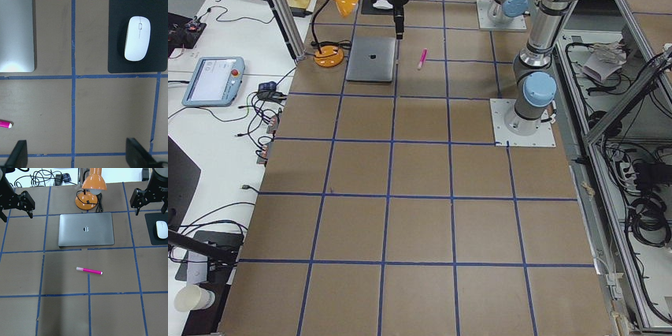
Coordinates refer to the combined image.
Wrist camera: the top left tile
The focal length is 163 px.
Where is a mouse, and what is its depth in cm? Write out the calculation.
Pixel: (137, 39)
Endpoints: (134, 61), (140, 16)
Apparent size = sqrt((140 - 134)^2 + (61 - 16)^2) = 45 px
Actual size: about 11.3 cm
Distance = focal length * actual size / apparent size = 163 * 11.3 / 45 = 40.9 cm
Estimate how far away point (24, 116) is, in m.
0.47
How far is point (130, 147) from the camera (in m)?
0.14
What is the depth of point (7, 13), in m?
0.41
